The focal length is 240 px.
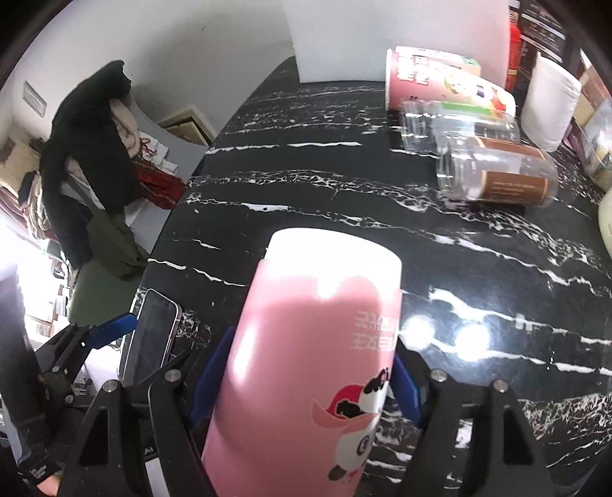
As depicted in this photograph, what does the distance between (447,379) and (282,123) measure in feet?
1.146

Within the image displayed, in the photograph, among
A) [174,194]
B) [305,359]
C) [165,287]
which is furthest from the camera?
[174,194]

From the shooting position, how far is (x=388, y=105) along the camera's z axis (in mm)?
223

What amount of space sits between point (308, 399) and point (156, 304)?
0.786 feet

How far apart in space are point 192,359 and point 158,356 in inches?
7.14

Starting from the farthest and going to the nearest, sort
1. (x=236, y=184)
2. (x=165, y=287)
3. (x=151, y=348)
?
(x=236, y=184) > (x=165, y=287) > (x=151, y=348)

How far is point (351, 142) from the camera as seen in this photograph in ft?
0.807

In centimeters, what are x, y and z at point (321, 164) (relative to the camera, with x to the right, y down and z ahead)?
(1.9, -11.0, 24.4)

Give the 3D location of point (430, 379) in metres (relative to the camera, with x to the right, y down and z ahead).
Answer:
(0.047, 0.043, 0.072)

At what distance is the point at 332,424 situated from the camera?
0.226 feet

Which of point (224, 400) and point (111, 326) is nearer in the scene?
point (224, 400)

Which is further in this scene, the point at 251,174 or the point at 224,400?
the point at 251,174

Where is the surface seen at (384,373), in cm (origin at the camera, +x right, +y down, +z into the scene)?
(3.2, 4.4, 8.3)

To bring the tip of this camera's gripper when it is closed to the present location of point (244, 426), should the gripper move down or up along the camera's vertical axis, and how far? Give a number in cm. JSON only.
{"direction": "down", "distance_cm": 2.3}

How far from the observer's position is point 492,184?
0.135m

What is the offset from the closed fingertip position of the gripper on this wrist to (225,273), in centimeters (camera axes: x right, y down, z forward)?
(-8.0, -2.7, 9.8)

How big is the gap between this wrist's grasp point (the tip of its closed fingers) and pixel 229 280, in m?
0.122

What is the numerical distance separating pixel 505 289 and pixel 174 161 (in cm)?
98.4

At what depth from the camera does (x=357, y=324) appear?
8.0 cm

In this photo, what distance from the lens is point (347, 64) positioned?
0.922 feet

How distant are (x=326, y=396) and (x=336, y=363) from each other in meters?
0.012

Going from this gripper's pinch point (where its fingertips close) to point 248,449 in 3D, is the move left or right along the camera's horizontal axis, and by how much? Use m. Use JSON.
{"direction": "left", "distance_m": 0.022}

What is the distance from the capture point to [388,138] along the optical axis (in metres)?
0.234

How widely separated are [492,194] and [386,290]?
151 mm

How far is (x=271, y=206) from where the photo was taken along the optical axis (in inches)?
9.52

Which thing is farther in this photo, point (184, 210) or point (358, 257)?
point (184, 210)

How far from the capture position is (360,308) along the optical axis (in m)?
0.082
